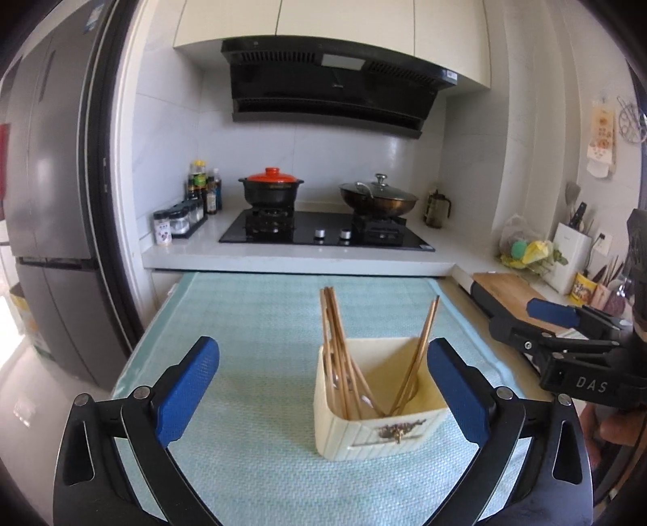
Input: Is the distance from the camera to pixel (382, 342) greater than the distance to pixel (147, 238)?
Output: No
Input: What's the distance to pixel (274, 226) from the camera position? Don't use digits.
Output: Eight hundred ninety-four millimetres
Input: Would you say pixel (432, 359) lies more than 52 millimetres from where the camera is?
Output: Yes
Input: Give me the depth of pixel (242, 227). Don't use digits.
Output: Eight hundred ninety millimetres
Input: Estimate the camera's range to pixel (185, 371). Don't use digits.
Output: Seventy-nine millimetres
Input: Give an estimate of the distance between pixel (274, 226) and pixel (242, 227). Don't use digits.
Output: One hundred twenty-five millimetres
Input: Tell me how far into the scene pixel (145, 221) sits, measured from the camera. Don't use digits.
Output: Six hundred fifty-six millimetres
